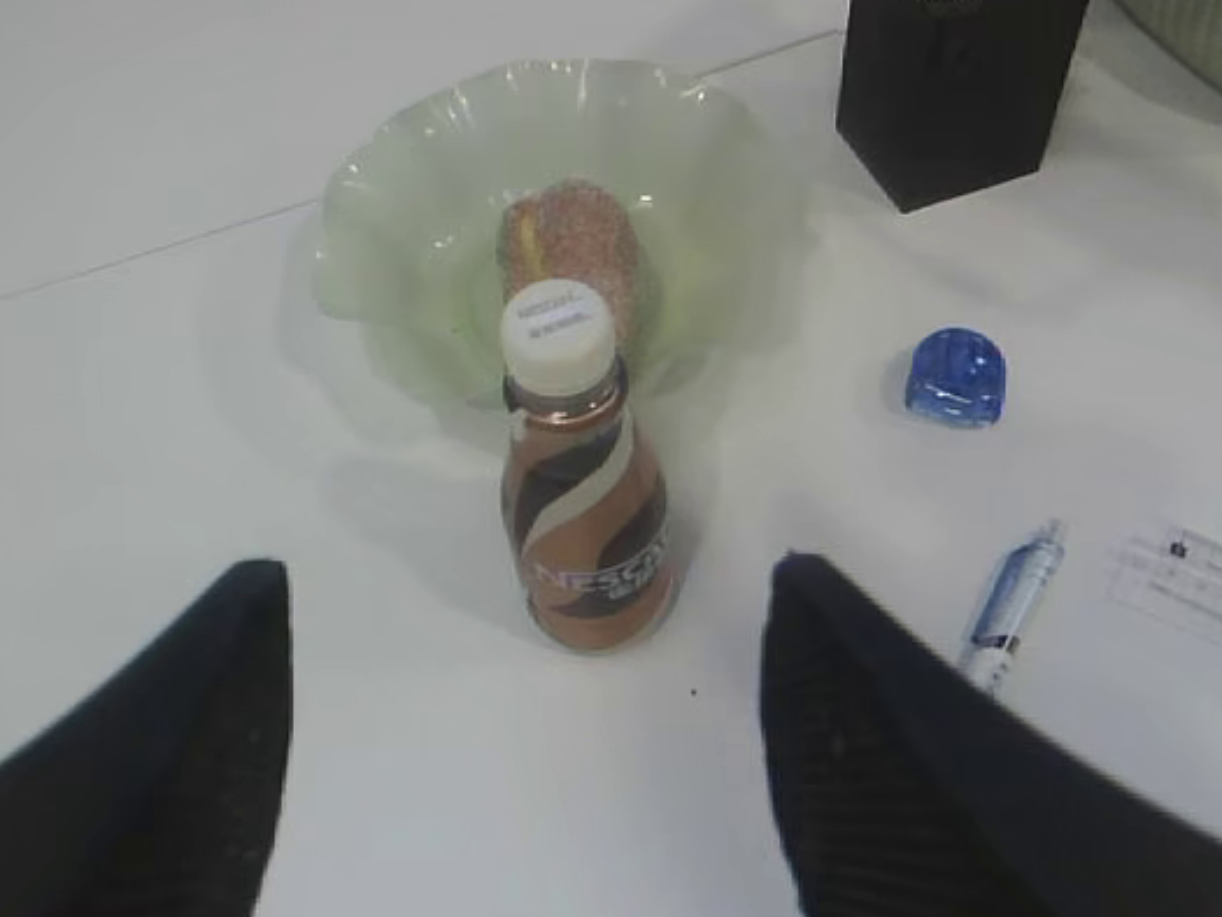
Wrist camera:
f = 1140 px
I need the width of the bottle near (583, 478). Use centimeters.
4.7 centimeters
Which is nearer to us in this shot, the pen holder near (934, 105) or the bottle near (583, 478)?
the bottle
